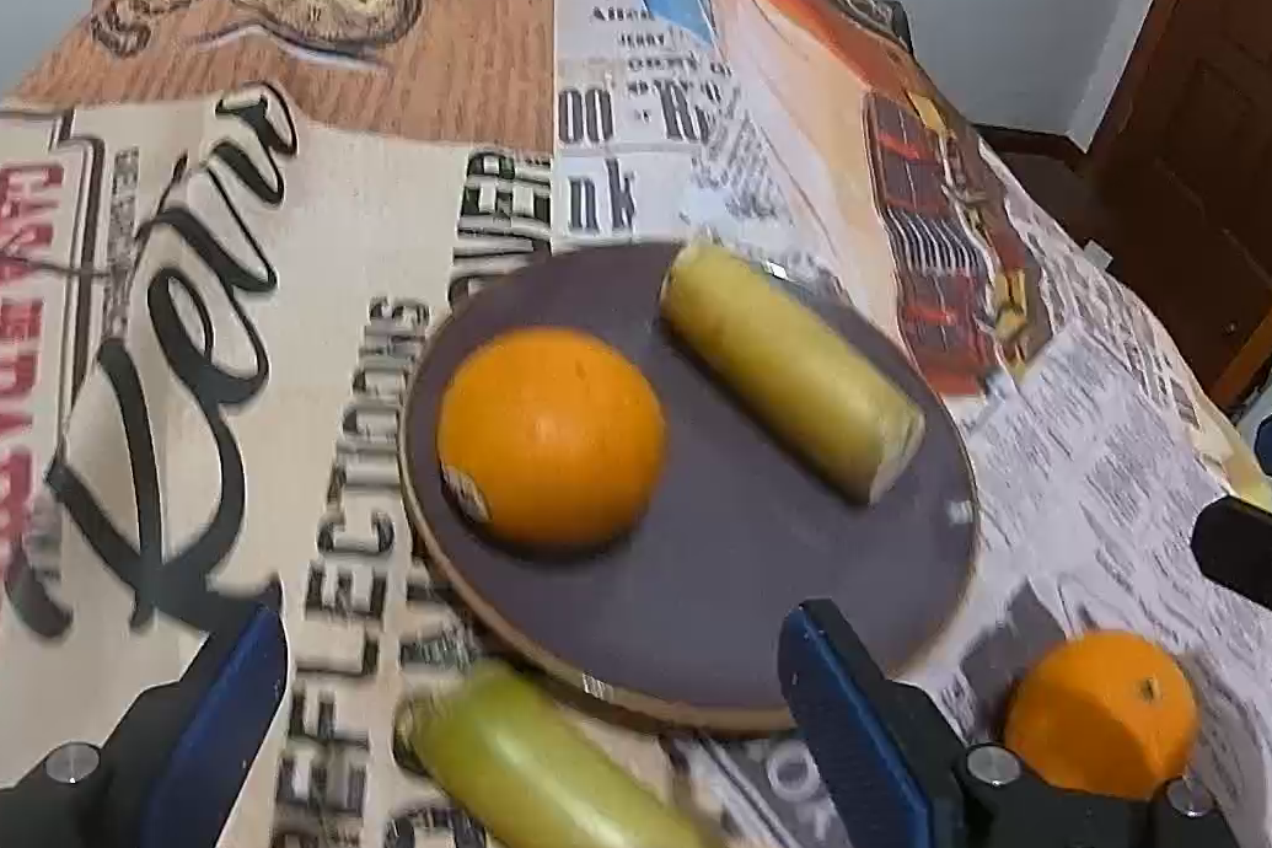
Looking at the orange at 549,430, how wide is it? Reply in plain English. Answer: Width-wise, the orange at 549,430 comes in at 6.1 centimetres.
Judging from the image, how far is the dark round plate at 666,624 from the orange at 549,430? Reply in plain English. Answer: Going straight from the dark round plate at 666,624 to the orange at 549,430 covers 6.5 centimetres.
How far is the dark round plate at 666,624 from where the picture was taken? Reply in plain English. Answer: In camera coordinates, the dark round plate at 666,624 has a depth of 20.4 centimetres.
